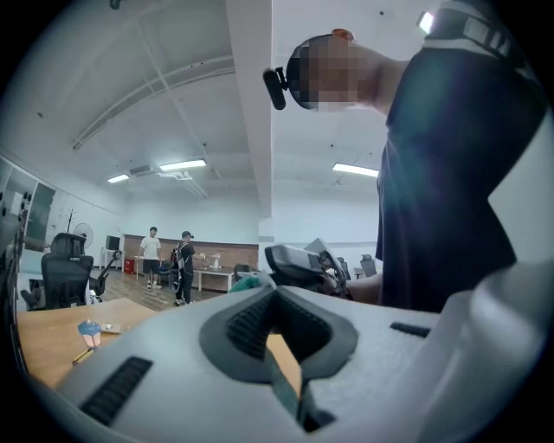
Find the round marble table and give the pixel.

not in frame

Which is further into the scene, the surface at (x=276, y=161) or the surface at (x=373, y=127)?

surface at (x=276, y=161)

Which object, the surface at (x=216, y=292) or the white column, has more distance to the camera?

surface at (x=216, y=292)

